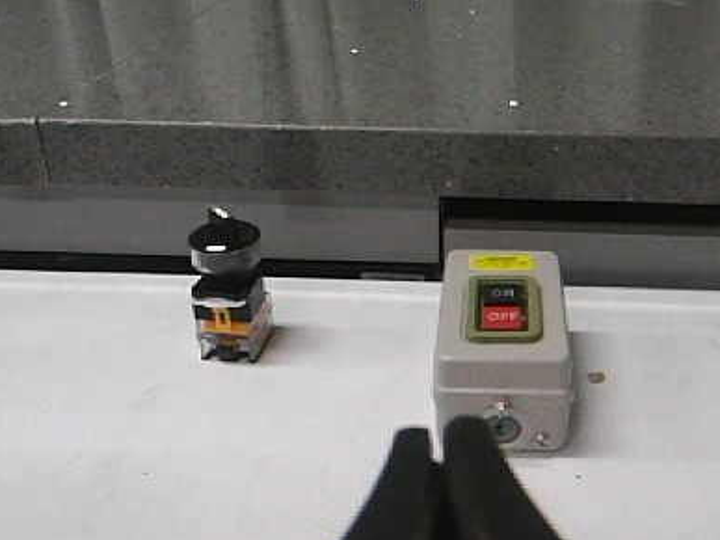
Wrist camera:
The distance between the lens and the spot at pixel (644,239) is 51 centimeters.
The real-world distance between the spot at pixel (644,239) and the spot at pixel (259,164) is approximately 22 centimeters.
Looking at the spot at pixel (259,164) and the spot at pixel (281,501), the one further back is the spot at pixel (259,164).
The distance of the spot at pixel (488,94) from the spot at pixel (410,423) is about 22 centimeters.
From the lens, the spot at pixel (488,94) is about 55 centimeters away.
